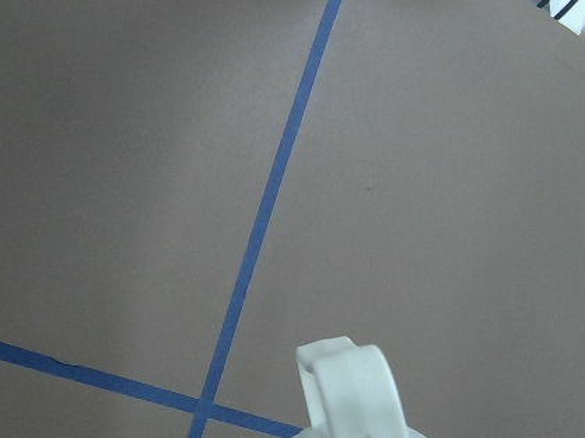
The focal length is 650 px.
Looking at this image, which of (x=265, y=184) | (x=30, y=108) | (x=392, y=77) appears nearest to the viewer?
(x=30, y=108)

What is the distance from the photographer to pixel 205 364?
0.42m

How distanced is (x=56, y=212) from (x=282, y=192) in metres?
0.15

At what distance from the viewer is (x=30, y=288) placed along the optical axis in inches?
14.79

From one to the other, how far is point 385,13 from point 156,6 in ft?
0.58

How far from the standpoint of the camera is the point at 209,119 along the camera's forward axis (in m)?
0.43

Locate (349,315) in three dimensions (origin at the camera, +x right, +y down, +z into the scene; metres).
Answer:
(0.041, 0.071, 0.474)

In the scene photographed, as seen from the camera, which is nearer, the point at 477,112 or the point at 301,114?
the point at 301,114

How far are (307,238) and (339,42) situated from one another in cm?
14.5

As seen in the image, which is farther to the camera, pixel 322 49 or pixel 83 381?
pixel 322 49

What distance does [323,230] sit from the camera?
18.46 inches

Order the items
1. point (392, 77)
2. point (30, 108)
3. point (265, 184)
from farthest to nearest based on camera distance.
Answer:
1. point (392, 77)
2. point (265, 184)
3. point (30, 108)

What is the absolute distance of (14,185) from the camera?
37.7 cm

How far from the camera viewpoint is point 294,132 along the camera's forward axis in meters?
0.46

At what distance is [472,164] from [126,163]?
280mm

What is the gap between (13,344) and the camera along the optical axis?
36.9 centimetres

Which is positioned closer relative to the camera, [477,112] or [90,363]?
[90,363]

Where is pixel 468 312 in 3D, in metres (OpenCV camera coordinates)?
(0.141, 0.075, 0.524)

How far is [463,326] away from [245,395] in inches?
7.59

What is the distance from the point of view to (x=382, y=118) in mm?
498

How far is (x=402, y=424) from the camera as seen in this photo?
0.18 m

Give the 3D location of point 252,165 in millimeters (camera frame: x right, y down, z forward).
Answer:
(-27, -36, 447)

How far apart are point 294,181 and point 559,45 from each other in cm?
29.1
